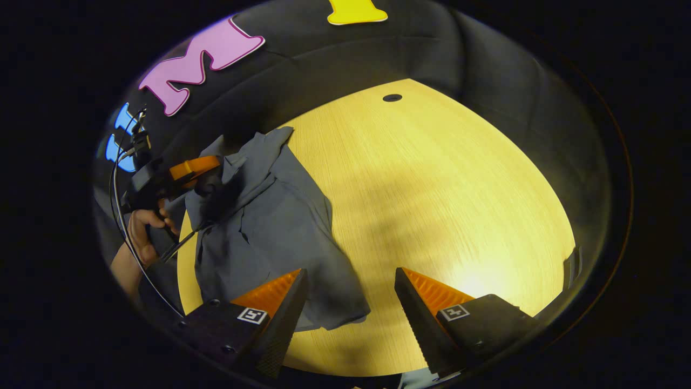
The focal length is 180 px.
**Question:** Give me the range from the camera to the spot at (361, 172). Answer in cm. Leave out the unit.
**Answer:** 26.9

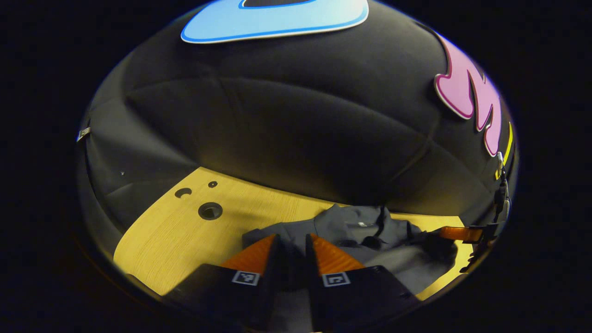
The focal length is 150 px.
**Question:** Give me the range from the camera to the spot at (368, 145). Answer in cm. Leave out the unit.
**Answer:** 20.0

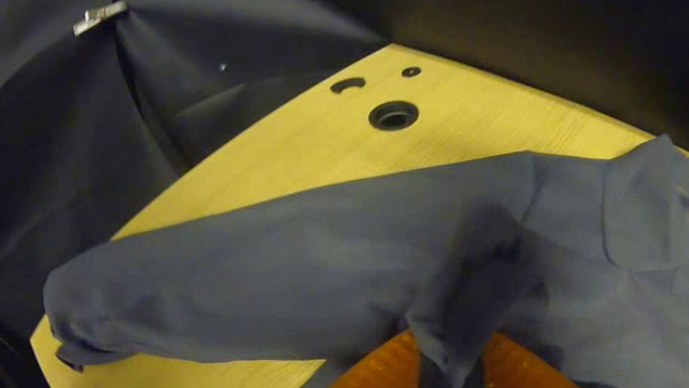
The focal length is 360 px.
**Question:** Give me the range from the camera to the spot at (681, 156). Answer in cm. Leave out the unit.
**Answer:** 18.6

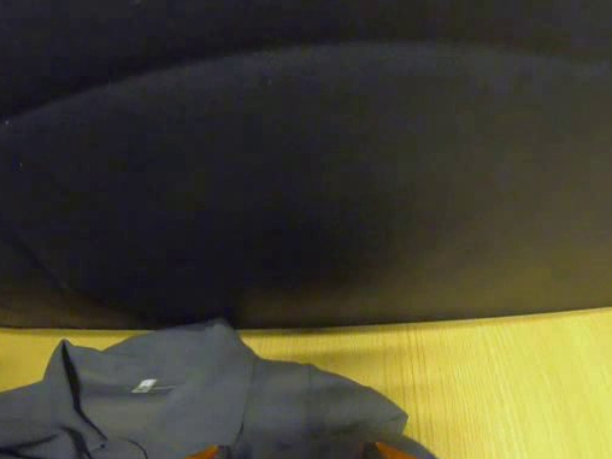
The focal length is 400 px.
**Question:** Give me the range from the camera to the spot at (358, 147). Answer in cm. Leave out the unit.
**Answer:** 15.6

